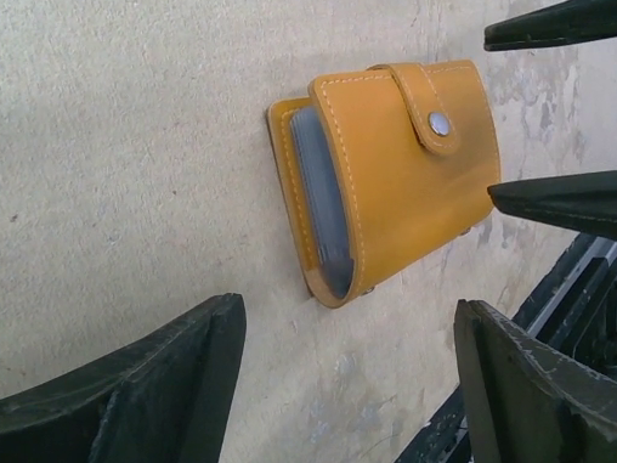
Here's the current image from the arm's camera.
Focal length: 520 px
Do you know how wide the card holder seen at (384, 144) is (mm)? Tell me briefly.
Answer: 68 mm wide.
